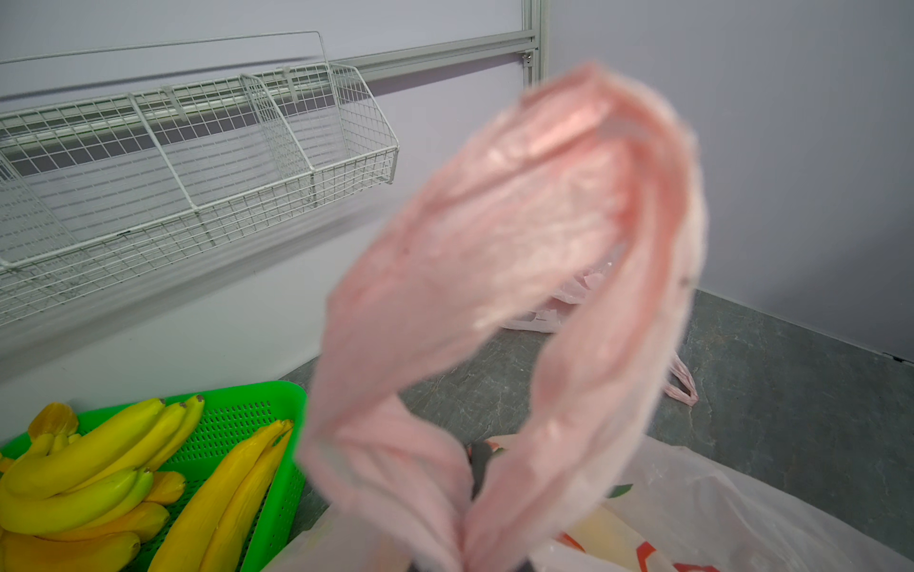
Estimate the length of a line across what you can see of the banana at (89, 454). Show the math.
True span ≈ 3.4 cm
Edges: (81, 438), (98, 471)
Span in the image = sqrt((98 - 81)^2 + (471 - 438)^2) = 37 px
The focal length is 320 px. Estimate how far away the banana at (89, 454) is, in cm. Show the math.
Depth = focal length * true span / span in the image = 320 * 3.4 / 37 = 29.4 cm
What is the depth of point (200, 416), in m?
0.374
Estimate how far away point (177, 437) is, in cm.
35.6
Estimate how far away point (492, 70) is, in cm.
65.1
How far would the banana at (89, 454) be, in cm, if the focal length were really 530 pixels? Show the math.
Depth = focal length * true span / span in the image = 530 * 3.4 / 37 = 48.7 cm
